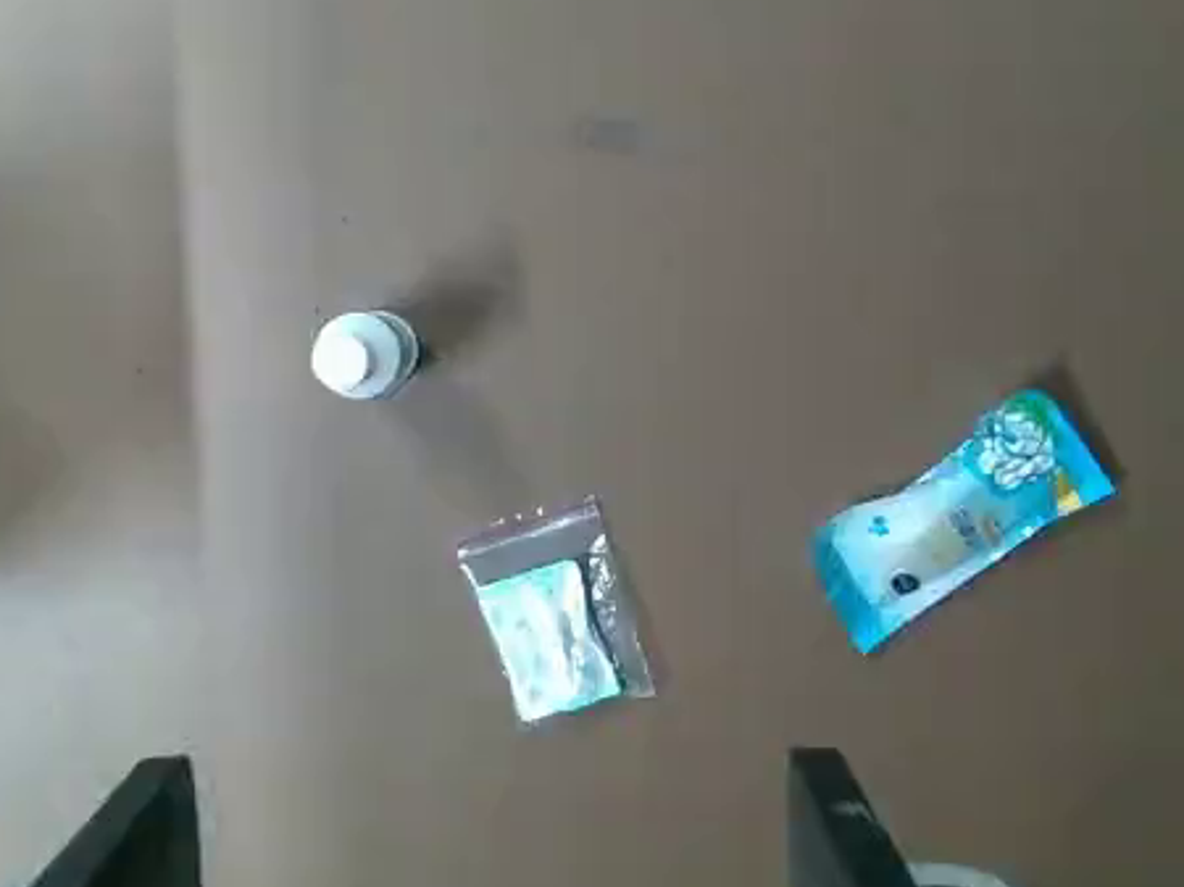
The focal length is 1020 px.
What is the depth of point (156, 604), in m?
0.628
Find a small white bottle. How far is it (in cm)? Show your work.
Position in the image: (361, 348)
Edges: (365, 311), (365, 398)
Span in the image = 398 - 311 = 87 px
Physical span: about 4.6 cm
Depth = focal length * physical span / span in the image = 1020 * 4.6 / 87 = 53.9 cm
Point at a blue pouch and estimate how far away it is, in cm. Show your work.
Position in the image: (895, 556)
Edges: (830, 595), (1077, 435)
Span in the image = sqrt((1077 - 830)^2 + (595 - 435)^2) = 294 px
Physical span: about 16.8 cm
Depth = focal length * physical span / span in the image = 1020 * 16.8 / 294 = 58.3 cm
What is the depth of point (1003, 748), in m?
0.614
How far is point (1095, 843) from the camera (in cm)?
61.8
